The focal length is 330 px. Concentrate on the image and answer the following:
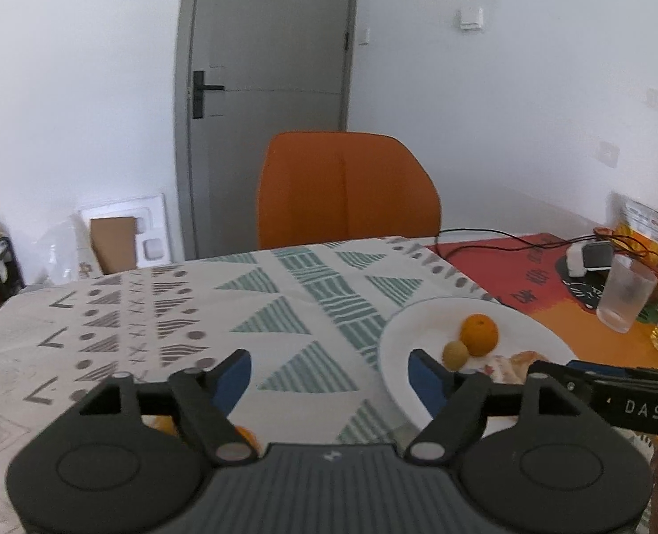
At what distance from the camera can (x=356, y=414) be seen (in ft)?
0.784

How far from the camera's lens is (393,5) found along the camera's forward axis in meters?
1.105

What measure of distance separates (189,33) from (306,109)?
28.53 inches

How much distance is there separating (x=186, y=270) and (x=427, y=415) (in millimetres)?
352

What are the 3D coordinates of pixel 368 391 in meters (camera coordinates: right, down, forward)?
(0.033, 0.104, 0.261)

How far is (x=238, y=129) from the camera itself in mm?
1460

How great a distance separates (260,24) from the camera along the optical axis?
124.7 centimetres

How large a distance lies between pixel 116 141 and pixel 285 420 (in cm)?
155.2

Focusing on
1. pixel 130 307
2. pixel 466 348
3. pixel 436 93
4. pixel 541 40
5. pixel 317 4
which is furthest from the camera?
pixel 317 4

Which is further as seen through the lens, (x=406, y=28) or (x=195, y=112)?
(x=195, y=112)

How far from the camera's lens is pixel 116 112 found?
1.165 meters

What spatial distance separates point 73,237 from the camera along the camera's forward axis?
3.779ft

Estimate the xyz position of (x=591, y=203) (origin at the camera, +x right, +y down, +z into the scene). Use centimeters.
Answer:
(64.7, -16.3, 61.4)

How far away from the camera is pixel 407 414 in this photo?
201mm

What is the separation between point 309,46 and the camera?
1.397 meters

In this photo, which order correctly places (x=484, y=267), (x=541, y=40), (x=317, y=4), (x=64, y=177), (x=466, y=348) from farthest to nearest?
(x=317, y=4) > (x=64, y=177) > (x=541, y=40) > (x=484, y=267) > (x=466, y=348)

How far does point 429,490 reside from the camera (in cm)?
4.6

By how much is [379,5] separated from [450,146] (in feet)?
2.798

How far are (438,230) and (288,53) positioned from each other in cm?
121.2

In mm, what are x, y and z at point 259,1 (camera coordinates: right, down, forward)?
(-338, -1289, 1180)

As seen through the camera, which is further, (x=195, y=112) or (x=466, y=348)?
(x=195, y=112)

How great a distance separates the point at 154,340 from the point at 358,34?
1724mm

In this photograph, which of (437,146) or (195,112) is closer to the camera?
(437,146)
